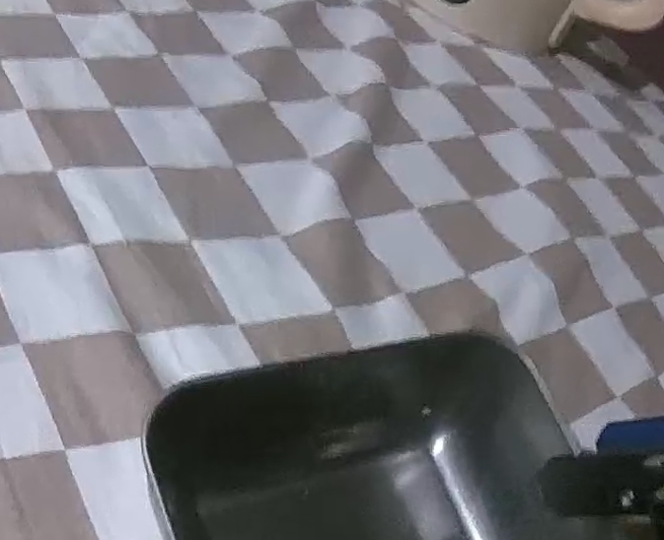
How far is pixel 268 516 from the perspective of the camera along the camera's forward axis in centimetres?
21.2

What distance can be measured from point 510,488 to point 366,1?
34.0cm

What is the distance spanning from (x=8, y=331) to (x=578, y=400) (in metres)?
0.229

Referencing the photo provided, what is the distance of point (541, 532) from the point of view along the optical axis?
217 millimetres

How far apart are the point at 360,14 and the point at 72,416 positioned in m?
0.321

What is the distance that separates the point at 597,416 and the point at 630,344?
0.189 ft

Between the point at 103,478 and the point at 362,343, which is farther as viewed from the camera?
the point at 362,343

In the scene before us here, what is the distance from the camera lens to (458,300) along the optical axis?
32.0cm

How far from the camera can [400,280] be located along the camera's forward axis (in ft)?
1.034

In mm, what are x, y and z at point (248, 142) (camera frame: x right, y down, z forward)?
(-36, -57, 336)

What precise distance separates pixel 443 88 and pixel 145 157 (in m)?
0.198

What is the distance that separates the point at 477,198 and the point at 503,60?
0.535 feet

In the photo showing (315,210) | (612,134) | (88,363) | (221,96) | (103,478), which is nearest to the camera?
(103,478)

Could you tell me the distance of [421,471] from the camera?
0.240 meters

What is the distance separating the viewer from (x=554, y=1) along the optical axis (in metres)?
0.481

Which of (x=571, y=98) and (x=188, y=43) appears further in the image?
(x=571, y=98)

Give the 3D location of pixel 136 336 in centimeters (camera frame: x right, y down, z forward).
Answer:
(-6.6, 2.2, 25.0)

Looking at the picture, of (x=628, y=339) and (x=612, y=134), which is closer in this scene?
(x=628, y=339)

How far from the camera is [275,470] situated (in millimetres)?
220

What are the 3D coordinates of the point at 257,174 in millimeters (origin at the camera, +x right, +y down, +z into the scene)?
(-31, -41, 324)

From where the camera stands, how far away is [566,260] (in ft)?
1.197

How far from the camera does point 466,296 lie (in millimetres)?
323

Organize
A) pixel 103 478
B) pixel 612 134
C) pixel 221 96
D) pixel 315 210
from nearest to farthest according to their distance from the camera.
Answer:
pixel 103 478
pixel 315 210
pixel 221 96
pixel 612 134
